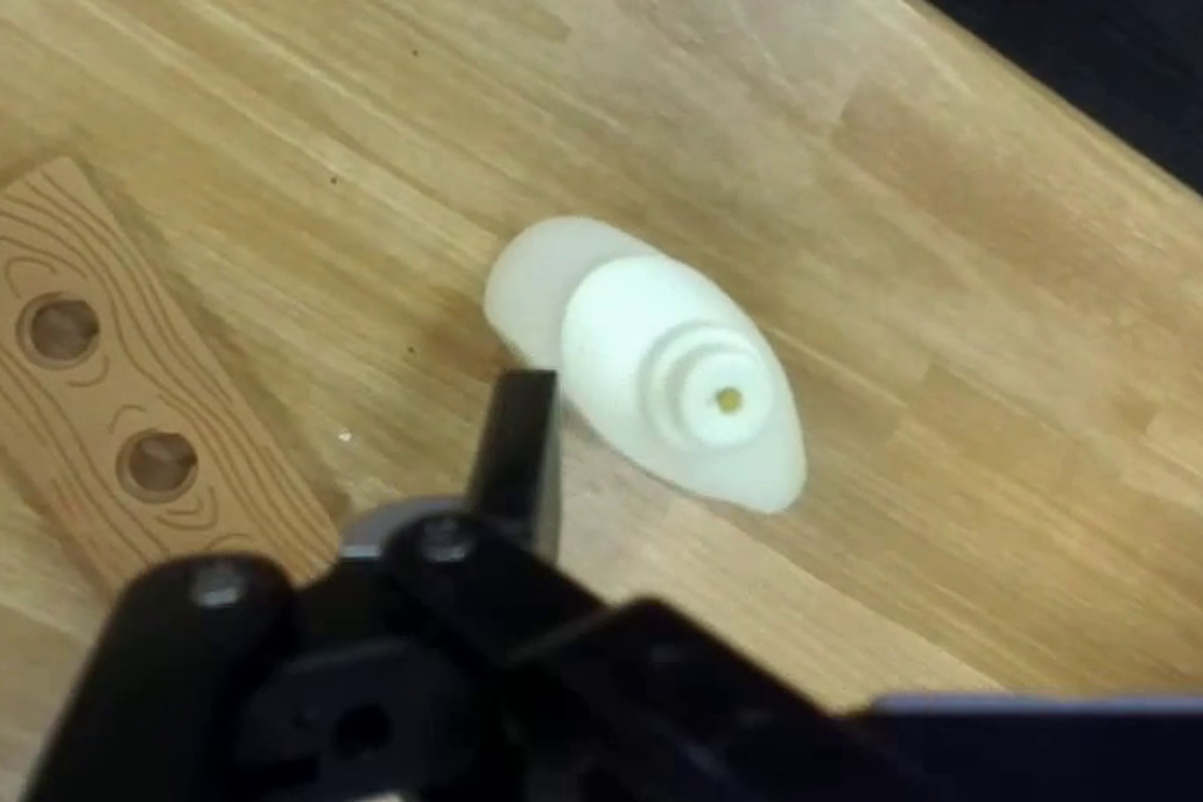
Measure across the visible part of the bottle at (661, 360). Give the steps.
Real span ≈ 2.9 cm
Edge pixels: (595, 435), (723, 291)
Apparent span = √((723 − 595)² + (435 − 291)²) = 193 px
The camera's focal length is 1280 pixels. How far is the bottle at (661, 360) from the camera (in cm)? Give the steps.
Distance from the camera = focal length × real span / apparent span = 1280 × 2.9 / 193 = 19.2 cm
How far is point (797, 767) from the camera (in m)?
0.081
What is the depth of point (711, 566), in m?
0.272
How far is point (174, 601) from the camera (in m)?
0.104
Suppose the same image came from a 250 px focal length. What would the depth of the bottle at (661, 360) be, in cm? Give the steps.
Distance from the camera = focal length × real span / apparent span = 250 × 2.9 / 193 = 3.8 cm
